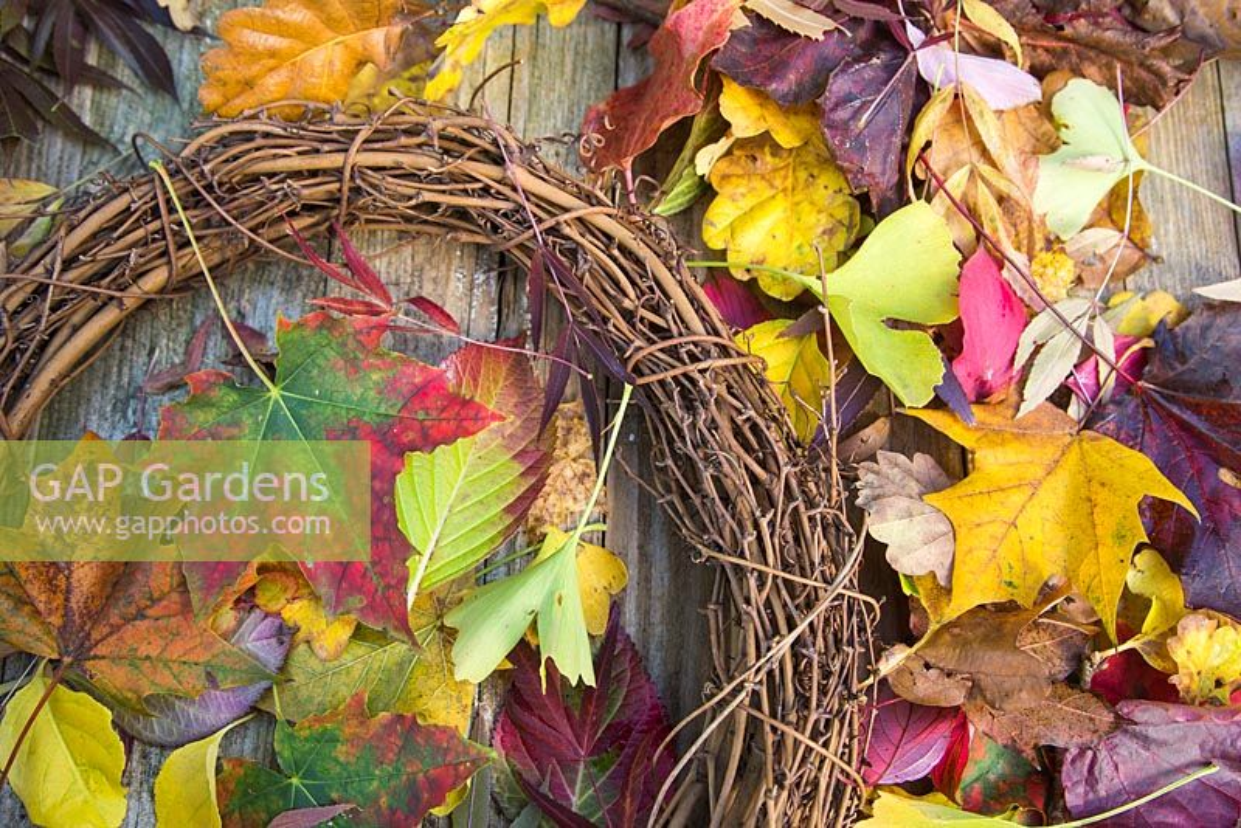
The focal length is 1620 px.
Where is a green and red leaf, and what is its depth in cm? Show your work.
Pixel: (334, 408)
Endpoints: (315, 315), (365, 622)
Size in pixels = sqrt((365 - 315)^2 + (622 - 315)^2) = 311 px
Real size: about 9.5 cm
Depth = focal length * real size / size in pixels = 1620 * 9.5 / 311 = 49.5 cm
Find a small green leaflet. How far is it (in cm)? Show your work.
Pixel: (475, 472)
Endpoints: (410, 605), (515, 345)
Size in pixels = sqrt((515 - 410)^2 + (605 - 345)^2) = 280 px
Real size: about 9.1 cm
Depth = focal length * real size / size in pixels = 1620 * 9.1 / 280 = 52.6 cm
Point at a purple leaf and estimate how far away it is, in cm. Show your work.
Pixel: (871, 113)
Endpoints: (874, 24), (875, 208)
Size in pixels = sqrt((875 - 874)^2 + (208 - 24)^2) = 184 px
Real size: about 6.4 cm
Depth = focal length * real size / size in pixels = 1620 * 6.4 / 184 = 56.3 cm
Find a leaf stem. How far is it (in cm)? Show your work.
Pixel: (211, 279)
Endpoints: (152, 162), (270, 391)
Size in pixels = sqrt((270 - 152)^2 + (391 - 162)^2) = 258 px
Real size: about 8.3 cm
Depth = focal length * real size / size in pixels = 1620 * 8.3 / 258 = 52.1 cm
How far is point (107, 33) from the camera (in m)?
0.58
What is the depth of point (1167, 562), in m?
0.56
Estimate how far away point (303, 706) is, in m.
0.52
